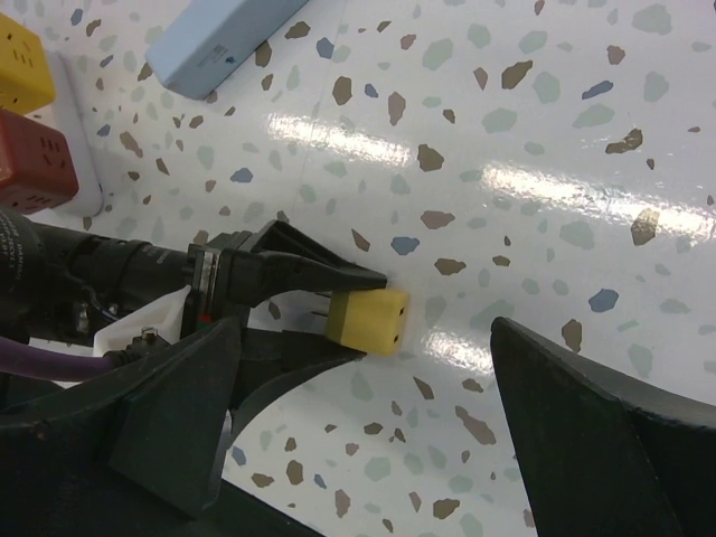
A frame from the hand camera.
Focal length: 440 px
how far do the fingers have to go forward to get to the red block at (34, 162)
Approx. 175 mm

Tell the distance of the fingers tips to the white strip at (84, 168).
Approx. 337 mm

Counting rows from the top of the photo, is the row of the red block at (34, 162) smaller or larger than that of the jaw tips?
Smaller

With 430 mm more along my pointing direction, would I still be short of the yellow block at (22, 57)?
No

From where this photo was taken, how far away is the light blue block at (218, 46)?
Approx. 293 mm

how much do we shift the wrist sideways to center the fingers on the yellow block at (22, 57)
Left by 260 mm

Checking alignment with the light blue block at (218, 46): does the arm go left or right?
Left

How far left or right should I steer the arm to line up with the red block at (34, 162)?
Left by 233 mm

